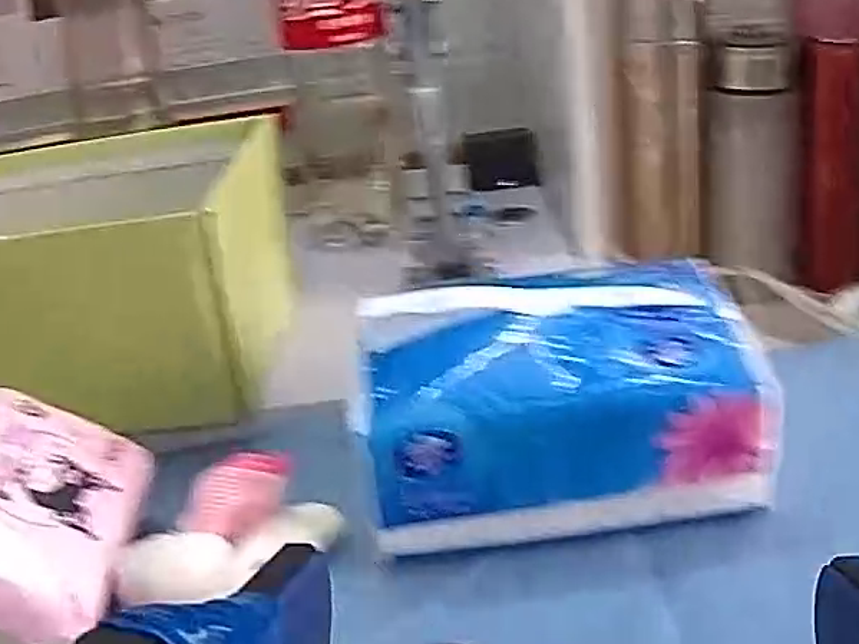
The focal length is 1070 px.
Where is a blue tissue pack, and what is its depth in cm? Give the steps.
Location: (565, 405)
Opposite edges: (354, 431), (774, 372)
Size in the image = √((774 - 354)² + (431 - 372)²) = 424 px
Physical size ≈ 13.4 cm
Depth = focal length × physical size / size in the image = 1070 × 13.4 / 424 = 33.8 cm
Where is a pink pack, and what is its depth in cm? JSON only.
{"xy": [22, 518], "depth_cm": 29.9}
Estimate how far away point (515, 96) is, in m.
0.704
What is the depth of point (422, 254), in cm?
51.7
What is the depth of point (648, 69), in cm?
68.0
